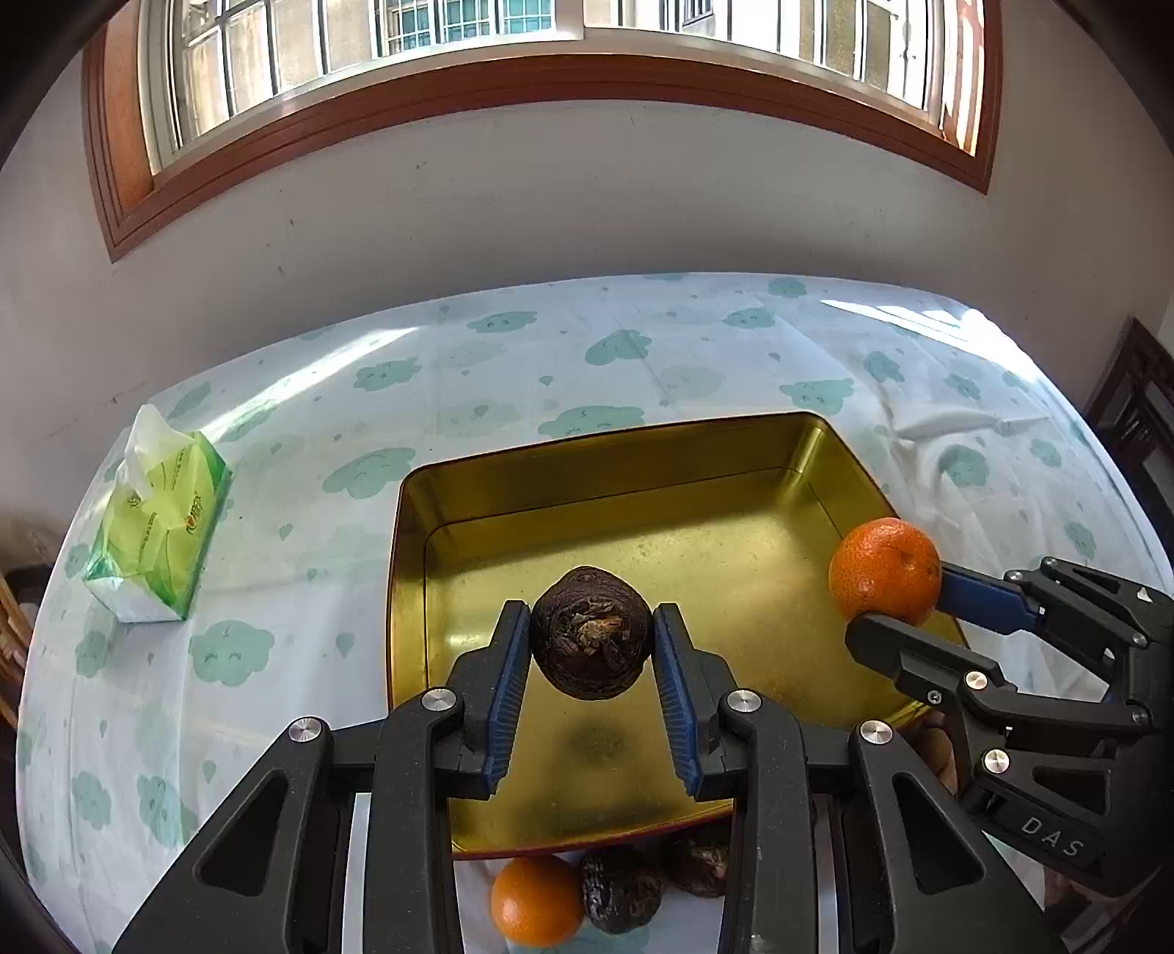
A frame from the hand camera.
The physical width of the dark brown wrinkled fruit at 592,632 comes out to 34 mm.
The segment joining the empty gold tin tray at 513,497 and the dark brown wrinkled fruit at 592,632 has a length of 150 mm.
